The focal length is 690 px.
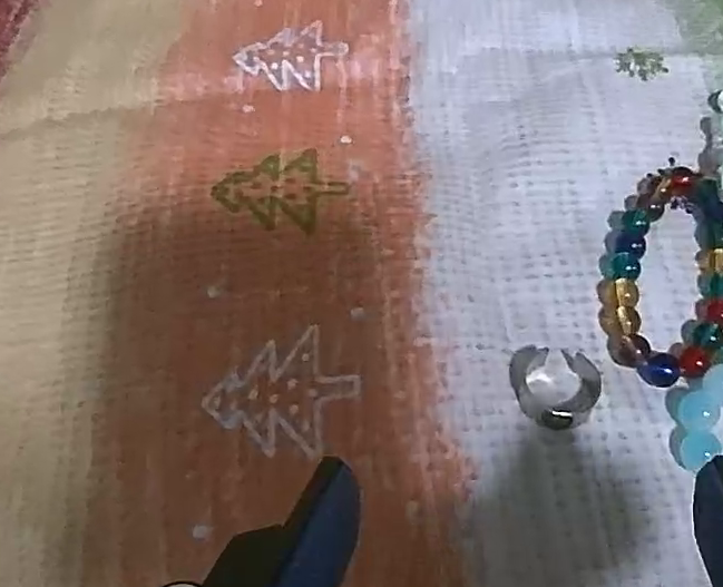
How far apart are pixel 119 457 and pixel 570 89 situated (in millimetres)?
194

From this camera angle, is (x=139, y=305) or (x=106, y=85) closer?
(x=139, y=305)

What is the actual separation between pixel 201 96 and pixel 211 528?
154 millimetres

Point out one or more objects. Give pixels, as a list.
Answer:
- silver ring (554, 388)
- multicoloured bracelet (665, 282)

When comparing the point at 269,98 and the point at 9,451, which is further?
the point at 269,98

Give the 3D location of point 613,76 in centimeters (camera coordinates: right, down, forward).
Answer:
(9.2, -8.3, 23.6)

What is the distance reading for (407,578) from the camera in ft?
0.51

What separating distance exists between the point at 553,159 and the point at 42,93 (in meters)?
0.21

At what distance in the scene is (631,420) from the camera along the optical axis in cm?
17.1

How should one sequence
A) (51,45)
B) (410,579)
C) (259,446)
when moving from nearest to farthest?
1. (410,579)
2. (259,446)
3. (51,45)

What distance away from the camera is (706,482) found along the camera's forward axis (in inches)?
3.93

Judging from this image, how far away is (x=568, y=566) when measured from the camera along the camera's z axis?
15.3 cm

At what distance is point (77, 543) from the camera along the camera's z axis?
16.6 cm

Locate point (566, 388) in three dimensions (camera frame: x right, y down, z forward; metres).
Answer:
(0.055, 0.026, 0.178)

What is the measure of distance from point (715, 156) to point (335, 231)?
13.2 centimetres

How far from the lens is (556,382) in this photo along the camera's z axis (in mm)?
179

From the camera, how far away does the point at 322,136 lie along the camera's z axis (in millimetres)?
228

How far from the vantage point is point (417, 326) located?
0.19 m
